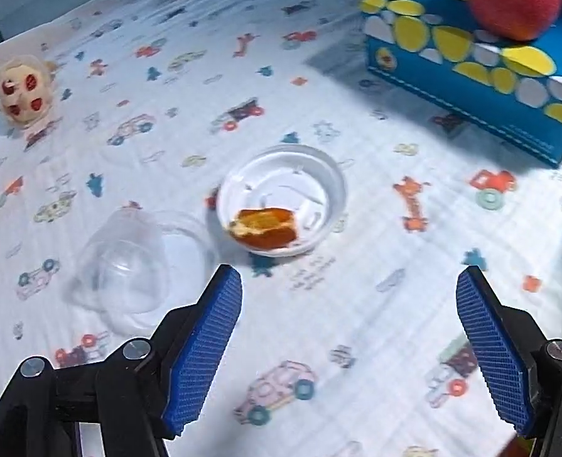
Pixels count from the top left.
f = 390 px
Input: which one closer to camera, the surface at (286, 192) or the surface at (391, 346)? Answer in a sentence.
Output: When the surface at (286, 192) and the surface at (391, 346) are compared by distance to the camera, the closer is the surface at (391, 346).
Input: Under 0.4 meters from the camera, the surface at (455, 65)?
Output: yep
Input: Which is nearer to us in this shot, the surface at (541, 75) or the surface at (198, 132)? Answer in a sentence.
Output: Depth-wise, of the surface at (541, 75) and the surface at (198, 132), the nearer is the surface at (541, 75).
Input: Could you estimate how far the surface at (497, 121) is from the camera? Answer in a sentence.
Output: The estimated depth of the surface at (497, 121) from the camera is 0.284 meters.
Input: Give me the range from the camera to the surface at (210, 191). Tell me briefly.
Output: The depth of the surface at (210, 191) is 0.313 meters.
